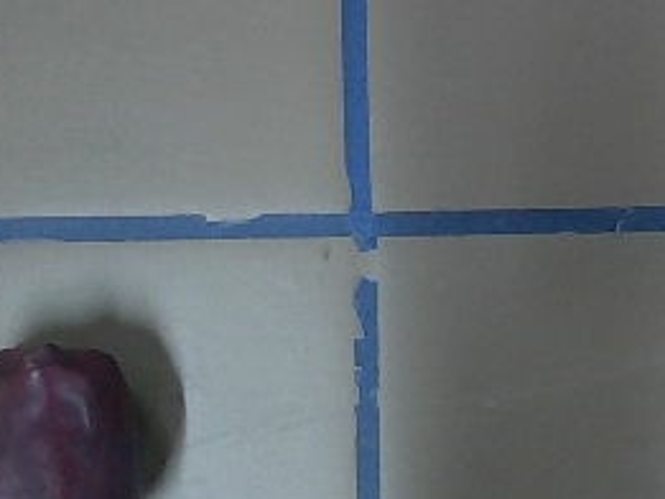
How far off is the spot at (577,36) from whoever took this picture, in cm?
46.4 cm
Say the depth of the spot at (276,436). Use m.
0.480 m
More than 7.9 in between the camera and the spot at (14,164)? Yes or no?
yes
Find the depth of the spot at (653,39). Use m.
0.463 m
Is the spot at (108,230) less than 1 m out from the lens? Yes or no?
yes
